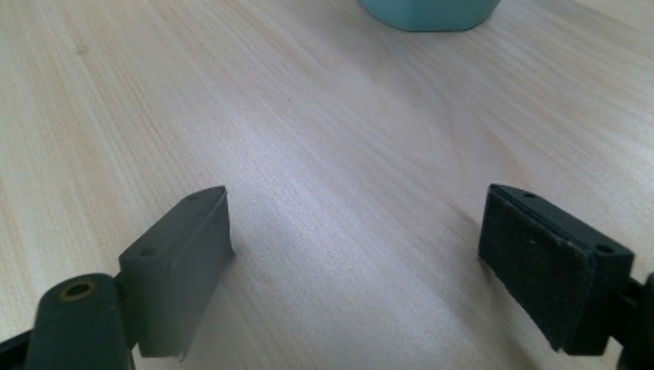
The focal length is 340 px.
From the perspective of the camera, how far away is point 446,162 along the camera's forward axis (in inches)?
4.69

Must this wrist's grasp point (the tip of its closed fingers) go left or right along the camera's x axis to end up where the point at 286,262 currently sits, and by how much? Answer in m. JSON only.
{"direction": "left", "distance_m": 0.021}

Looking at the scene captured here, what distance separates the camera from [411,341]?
91mm

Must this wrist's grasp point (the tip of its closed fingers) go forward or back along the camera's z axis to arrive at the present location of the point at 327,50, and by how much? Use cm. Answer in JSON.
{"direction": "forward", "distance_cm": 3.6}

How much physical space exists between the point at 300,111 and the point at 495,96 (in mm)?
79

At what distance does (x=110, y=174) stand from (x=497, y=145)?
140 millimetres

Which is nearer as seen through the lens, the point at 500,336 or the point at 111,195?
the point at 500,336

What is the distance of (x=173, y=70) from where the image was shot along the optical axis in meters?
0.145

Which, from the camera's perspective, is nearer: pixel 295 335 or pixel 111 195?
pixel 295 335

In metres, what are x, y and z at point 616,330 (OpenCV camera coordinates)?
(0.052, 0.026, 0.060)

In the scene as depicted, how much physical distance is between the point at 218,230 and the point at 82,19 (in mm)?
155

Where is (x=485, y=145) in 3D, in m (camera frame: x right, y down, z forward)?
(0.058, -0.014, 0.123)

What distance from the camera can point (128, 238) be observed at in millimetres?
107

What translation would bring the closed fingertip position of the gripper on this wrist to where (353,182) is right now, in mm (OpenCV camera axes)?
(1, -7, 3)

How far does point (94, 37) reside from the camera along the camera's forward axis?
15.7cm

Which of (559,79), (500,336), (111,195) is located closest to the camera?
(500,336)

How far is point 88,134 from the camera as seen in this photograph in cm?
12.8

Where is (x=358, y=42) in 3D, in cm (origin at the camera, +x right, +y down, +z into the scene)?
(1.5, -6.4, 15.1)

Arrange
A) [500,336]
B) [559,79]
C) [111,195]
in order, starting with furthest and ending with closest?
[559,79], [111,195], [500,336]

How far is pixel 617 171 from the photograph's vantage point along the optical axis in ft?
0.384

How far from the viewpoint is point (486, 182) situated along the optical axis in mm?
115

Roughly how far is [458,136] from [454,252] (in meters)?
0.046

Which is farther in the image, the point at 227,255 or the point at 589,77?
the point at 589,77

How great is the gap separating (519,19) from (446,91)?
0.063 metres

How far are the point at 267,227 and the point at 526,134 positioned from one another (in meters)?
0.101

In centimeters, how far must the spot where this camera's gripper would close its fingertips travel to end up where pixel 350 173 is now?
1.2

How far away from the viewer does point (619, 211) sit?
0.360 ft
